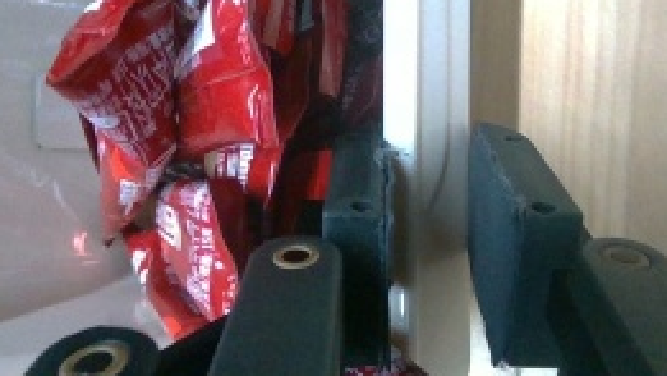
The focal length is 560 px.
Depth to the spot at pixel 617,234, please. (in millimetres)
120
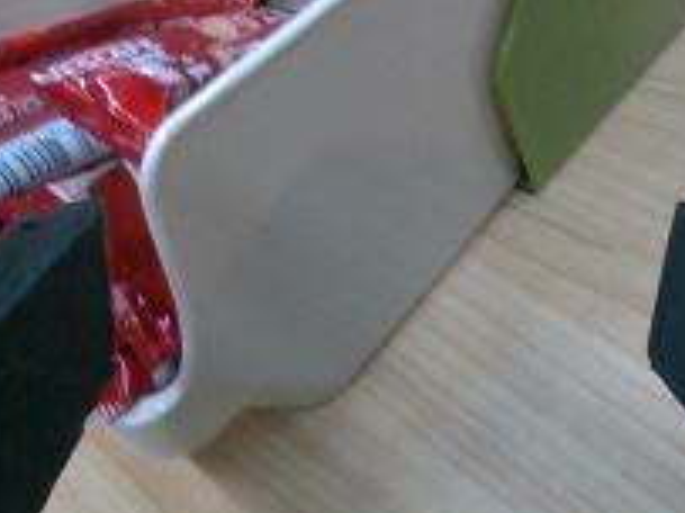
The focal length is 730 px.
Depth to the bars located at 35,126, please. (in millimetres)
159
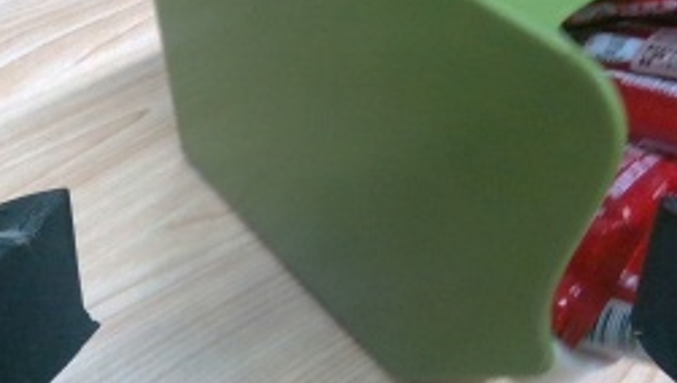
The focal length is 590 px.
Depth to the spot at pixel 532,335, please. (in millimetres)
115
